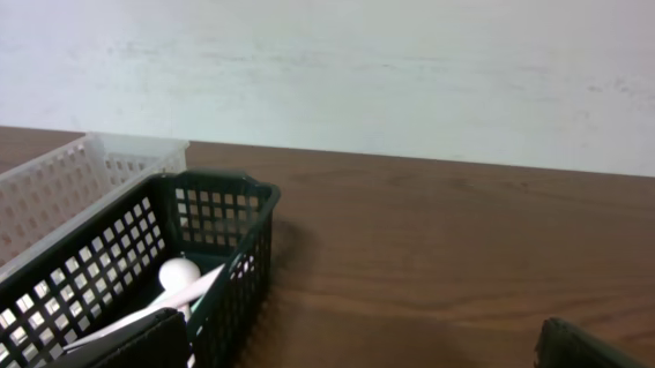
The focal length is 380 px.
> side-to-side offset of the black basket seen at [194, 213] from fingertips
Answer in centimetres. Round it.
16 centimetres left
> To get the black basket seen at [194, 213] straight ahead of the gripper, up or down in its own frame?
down
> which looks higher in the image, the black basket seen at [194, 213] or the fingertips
the black basket seen at [194, 213]
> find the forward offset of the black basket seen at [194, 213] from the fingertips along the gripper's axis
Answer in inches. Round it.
about 10 inches
